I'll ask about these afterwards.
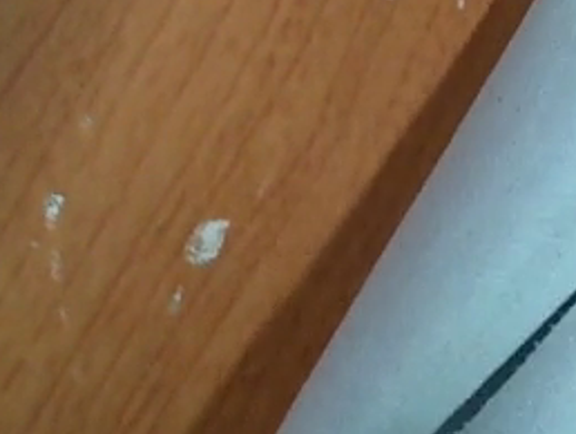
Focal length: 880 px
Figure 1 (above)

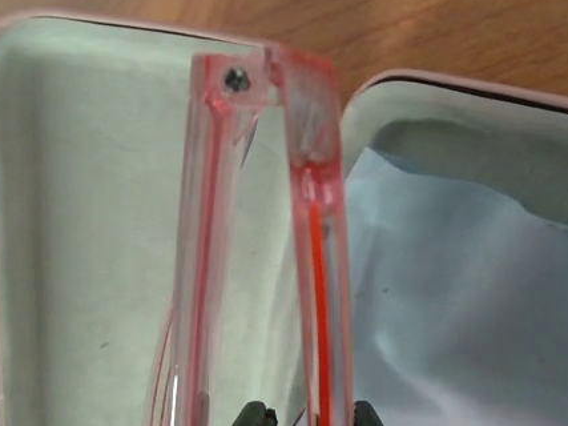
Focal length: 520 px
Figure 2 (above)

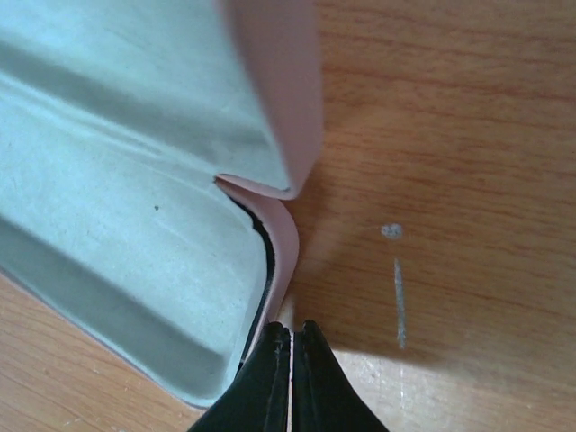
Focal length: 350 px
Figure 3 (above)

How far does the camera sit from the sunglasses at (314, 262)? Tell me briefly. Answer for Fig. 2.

It's roughly 3.9 inches from the lens.

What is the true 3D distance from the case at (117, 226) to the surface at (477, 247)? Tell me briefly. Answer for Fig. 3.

My estimate is 4.1 inches.

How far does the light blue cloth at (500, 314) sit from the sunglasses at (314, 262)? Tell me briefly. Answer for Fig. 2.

Somewhere around 1.4 inches.

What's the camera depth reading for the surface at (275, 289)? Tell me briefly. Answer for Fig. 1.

Around 4.2 inches.

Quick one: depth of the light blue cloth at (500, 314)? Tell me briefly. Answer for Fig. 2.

Approximately 3.6 inches.

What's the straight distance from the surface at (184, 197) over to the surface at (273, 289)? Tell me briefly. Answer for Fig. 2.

About 1.2 inches, straight-line.

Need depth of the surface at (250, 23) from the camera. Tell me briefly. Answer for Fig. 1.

I'd estimate 4.3 inches.

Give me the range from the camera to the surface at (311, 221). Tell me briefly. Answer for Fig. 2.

Depth: 3.8 inches.

